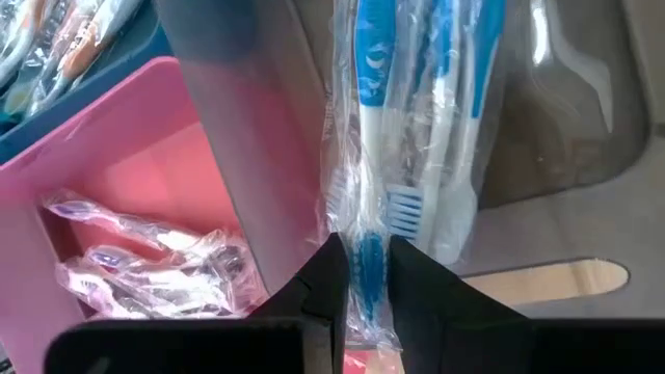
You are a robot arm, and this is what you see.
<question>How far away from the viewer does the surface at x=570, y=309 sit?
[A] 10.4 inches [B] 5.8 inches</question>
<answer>[B]</answer>
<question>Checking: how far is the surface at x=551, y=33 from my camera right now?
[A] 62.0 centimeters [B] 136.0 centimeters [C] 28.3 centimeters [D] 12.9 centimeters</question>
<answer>[D]</answer>
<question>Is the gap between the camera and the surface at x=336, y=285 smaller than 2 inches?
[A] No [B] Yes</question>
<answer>[A]</answer>
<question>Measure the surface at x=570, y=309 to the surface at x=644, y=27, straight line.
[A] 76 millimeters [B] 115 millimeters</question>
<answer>[B]</answer>
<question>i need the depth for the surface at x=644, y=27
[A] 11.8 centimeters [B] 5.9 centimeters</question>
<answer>[A]</answer>
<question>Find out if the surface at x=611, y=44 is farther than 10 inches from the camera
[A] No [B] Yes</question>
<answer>[A]</answer>
